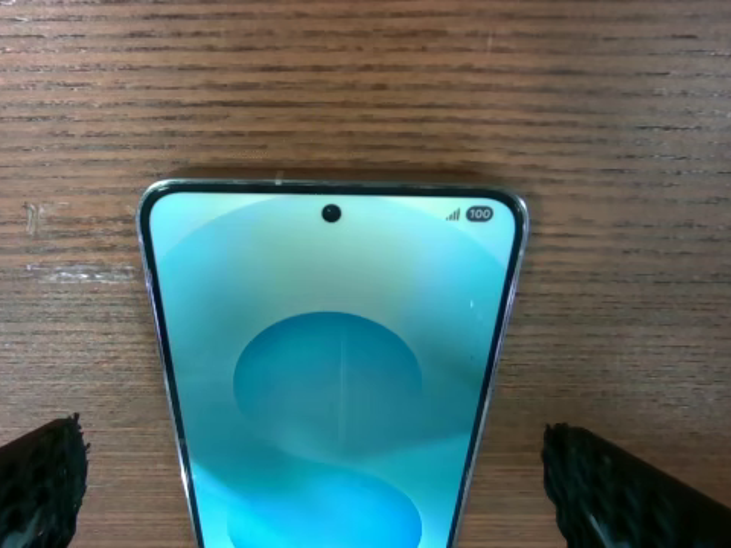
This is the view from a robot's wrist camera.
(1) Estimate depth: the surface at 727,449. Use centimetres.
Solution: ~13.7 centimeters
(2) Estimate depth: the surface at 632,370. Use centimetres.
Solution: ~12.2 centimeters
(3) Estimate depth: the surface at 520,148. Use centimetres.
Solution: ~9.4 centimeters
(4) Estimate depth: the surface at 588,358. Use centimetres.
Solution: ~11.9 centimeters
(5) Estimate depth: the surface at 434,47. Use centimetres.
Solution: ~8.5 centimeters
